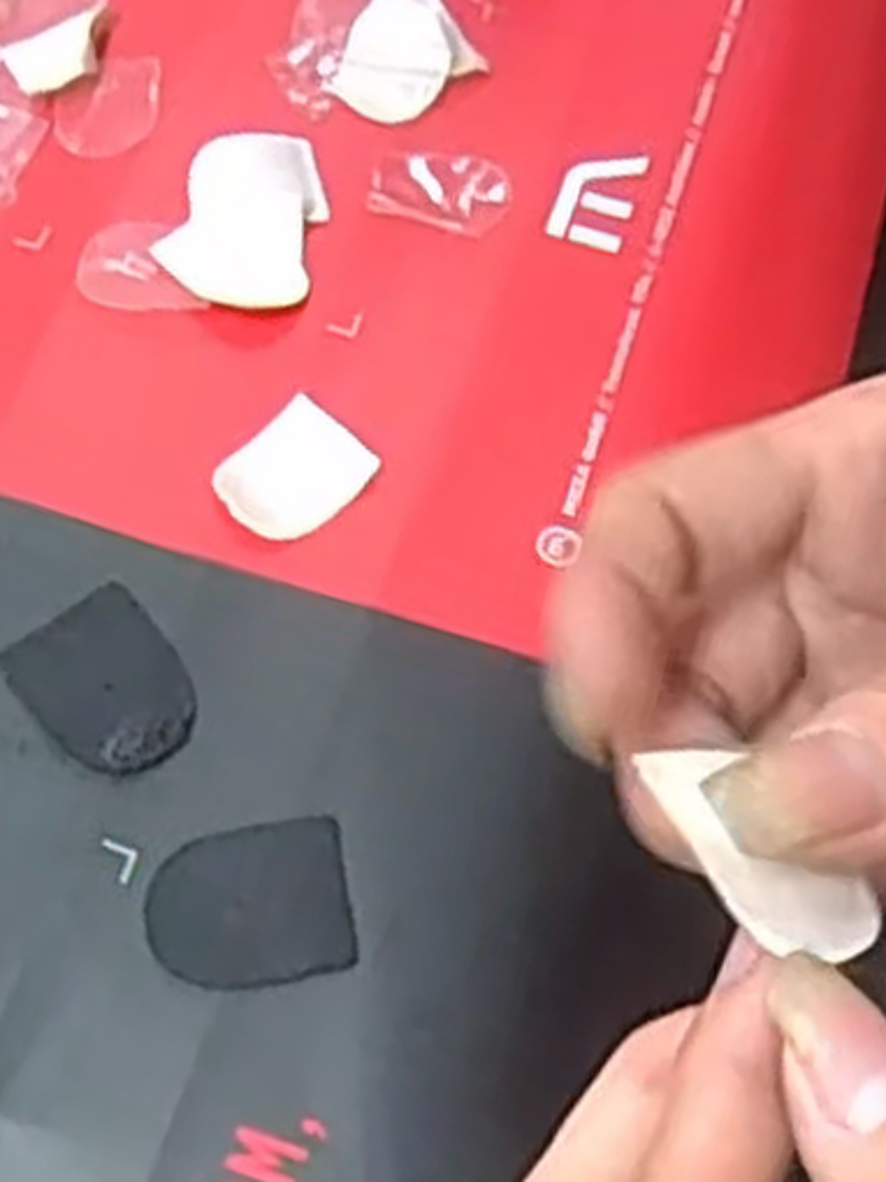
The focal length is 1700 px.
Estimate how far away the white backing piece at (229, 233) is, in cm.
36.1
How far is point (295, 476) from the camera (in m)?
0.330
